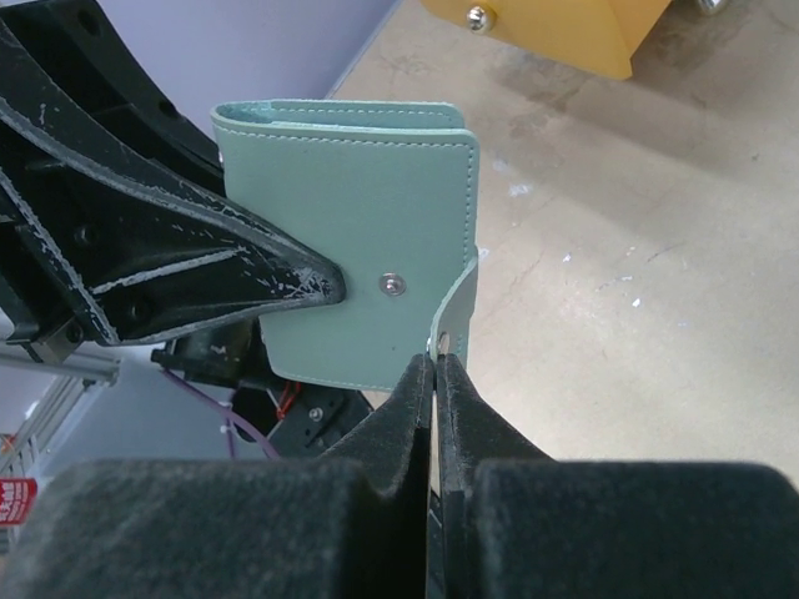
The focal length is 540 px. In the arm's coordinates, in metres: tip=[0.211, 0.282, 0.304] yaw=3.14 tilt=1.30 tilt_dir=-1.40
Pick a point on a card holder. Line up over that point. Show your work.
Card holder: at (355, 171)
Going straight down, the gripper lands at: (657, 452)
Gap right in the picture ≈ -0.011 m
Gap up in the picture ≈ 0.053 m
Picture right, in the arm's axes = (cos(yaw), sin(yaw)) = (cos(3.14), sin(3.14)) = (-1.000, 0.002)
Picture up, in the arm's axes = (-sin(yaw), cos(yaw)) = (-0.002, -1.000)
Move = gap right * picture right + gap up * picture up = -0.011 * (-1.000, 0.002) + 0.053 * (-0.002, -1.000) = (0.011, -0.053) m
New position = tip + move = (0.211, 0.282) + (0.011, -0.053) = (0.222, 0.229) m
Length of the move = sqrt(0.011^2 + (-0.053)^2) = 0.054 m
Lined up before moving (within 0.02 m)? 0.054 >= 0.02, so no
